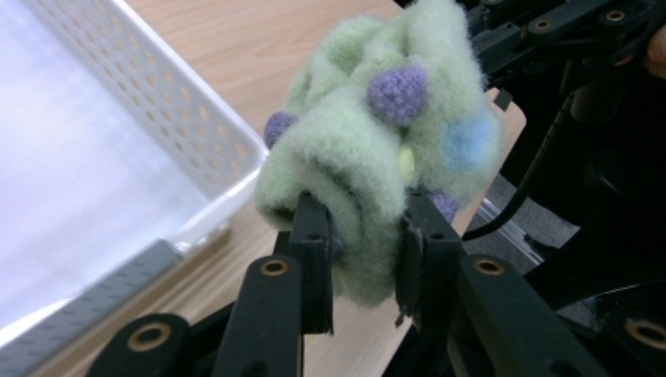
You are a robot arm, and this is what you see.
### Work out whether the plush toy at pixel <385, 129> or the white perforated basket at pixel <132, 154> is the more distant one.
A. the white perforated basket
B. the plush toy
A

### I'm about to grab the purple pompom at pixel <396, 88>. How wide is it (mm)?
15 mm.

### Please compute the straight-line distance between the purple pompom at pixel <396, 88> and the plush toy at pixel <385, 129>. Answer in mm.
11 mm.

